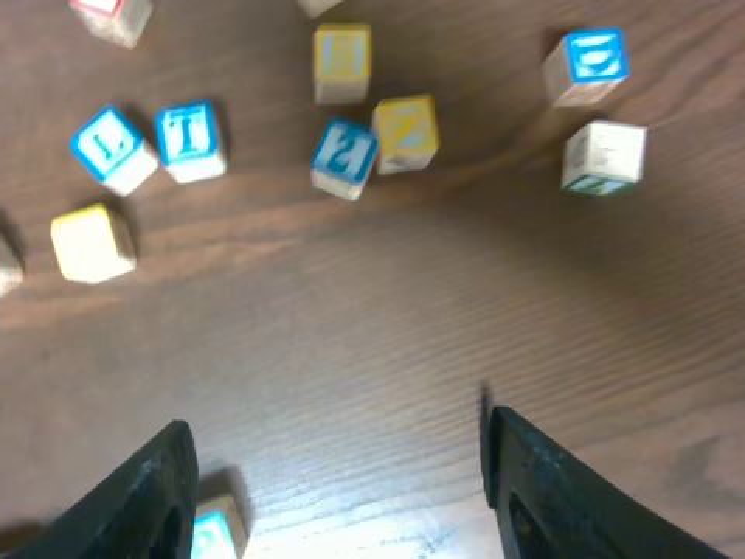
**Question:** For someone opposite the camera, to bring the wooden cube at <343, 41> closer to the J-marked block at <606, 148>, should I say move it to your right or left? Format: JSON
**Answer:** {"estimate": "left"}

**Question:** If this photo were mirrored horizontally, which would appear on the left, the J-marked block at <606, 148> or the wooden cube at <343, 41>? Format: JSON
**Answer:** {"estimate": "the J-marked block"}

